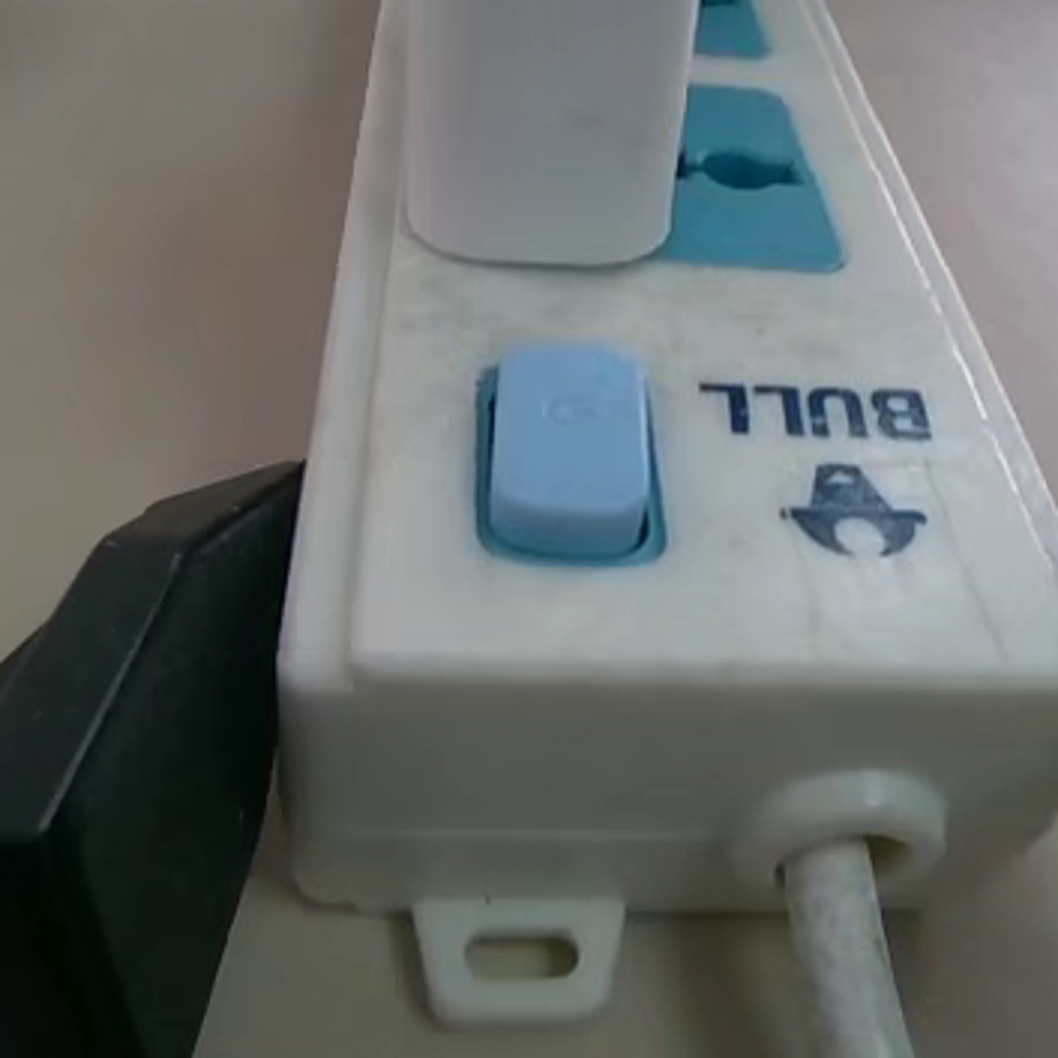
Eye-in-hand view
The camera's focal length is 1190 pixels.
Not the length, the width: how wide is the blue switch near <567, 457>? A rough figure will do.

11mm

Say the depth of the blue switch near <567, 457>.
(A) 343mm
(B) 42mm
(C) 170mm
(D) 84mm

D

